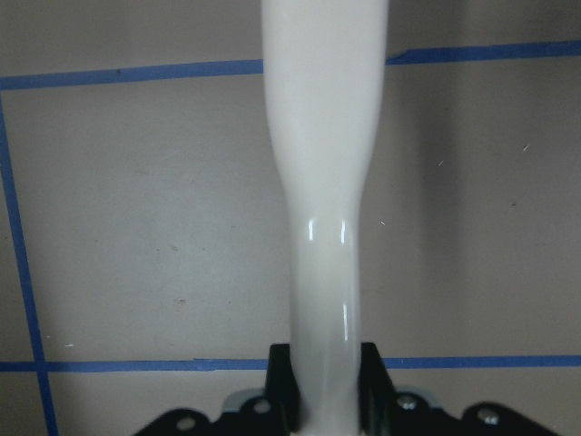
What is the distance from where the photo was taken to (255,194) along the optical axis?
0.325 meters

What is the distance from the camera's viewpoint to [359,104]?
0.134m

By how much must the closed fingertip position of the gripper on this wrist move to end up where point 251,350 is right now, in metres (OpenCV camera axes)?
(-0.046, 0.052, 0.192)

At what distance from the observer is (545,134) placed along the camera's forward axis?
0.303 meters

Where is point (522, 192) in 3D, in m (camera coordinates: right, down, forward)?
(0.171, -0.020, 0.312)

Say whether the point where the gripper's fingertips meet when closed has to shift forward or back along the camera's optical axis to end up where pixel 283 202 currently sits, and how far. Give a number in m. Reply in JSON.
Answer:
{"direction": "forward", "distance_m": 0.164}

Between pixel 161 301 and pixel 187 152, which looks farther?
pixel 161 301

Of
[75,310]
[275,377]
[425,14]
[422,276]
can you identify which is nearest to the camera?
[275,377]

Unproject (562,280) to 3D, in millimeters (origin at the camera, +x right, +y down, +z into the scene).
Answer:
(209, 47, 324)

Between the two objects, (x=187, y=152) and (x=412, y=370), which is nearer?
(x=187, y=152)

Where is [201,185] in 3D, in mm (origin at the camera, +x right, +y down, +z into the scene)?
(-70, -26, 326)

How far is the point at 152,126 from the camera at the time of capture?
0.319m

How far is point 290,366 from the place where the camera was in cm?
14.1

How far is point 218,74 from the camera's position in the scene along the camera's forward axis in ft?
1.010

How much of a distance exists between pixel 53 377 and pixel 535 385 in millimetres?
411

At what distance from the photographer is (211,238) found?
334 millimetres

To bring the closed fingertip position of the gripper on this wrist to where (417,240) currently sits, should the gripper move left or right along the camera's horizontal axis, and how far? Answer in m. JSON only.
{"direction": "right", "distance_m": 0.084}

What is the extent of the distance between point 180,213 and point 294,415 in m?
0.227

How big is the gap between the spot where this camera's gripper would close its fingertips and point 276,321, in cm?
18.8

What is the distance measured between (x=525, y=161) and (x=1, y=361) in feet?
1.524

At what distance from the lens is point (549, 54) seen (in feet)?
0.956

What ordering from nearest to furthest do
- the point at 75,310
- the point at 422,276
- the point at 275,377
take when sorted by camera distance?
the point at 275,377 → the point at 422,276 → the point at 75,310

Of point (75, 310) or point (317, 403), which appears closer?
point (317, 403)

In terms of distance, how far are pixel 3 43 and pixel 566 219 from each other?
441 mm

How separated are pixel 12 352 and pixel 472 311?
39.2cm

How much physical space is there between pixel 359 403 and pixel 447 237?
0.211 meters

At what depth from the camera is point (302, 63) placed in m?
0.131
